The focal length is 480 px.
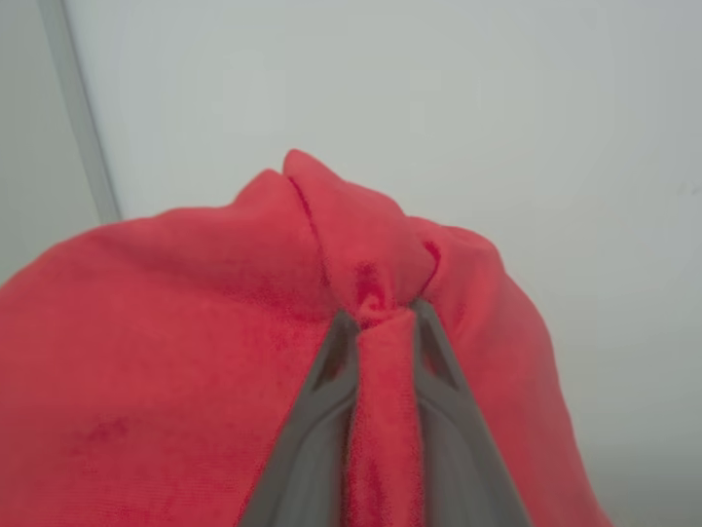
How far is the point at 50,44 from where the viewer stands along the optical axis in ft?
1.893

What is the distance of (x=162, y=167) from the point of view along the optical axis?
0.616m

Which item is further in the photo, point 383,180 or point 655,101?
point 383,180

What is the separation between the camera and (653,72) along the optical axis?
0.408 m

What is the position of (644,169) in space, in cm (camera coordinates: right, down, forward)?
(28.3, -9.3, 43.4)

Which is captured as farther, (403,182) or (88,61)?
(88,61)

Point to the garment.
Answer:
(158, 402)

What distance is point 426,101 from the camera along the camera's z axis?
0.484 meters

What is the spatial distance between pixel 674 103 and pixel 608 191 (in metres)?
0.096

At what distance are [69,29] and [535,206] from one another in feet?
1.873

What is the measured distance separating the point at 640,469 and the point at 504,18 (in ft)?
1.760

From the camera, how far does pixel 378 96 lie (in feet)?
1.638

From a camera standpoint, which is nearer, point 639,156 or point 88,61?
point 639,156

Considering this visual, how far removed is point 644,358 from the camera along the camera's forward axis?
491 mm

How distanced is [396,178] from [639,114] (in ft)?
0.805

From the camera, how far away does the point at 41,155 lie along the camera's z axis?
580 millimetres

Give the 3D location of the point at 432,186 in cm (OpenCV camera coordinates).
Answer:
(8.8, -8.3, 51.0)

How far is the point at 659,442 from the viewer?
0.517 metres
